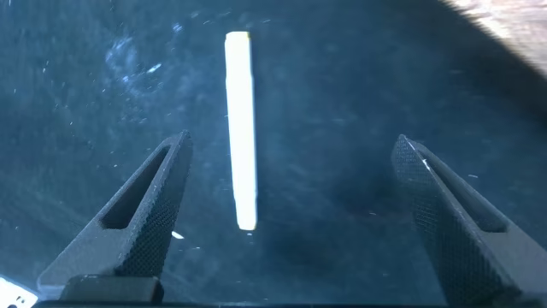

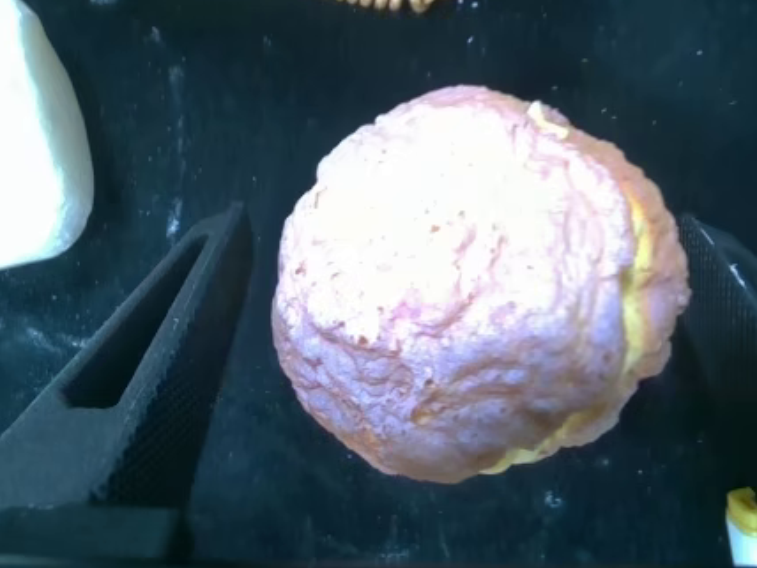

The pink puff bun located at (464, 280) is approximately 6.5cm in width.
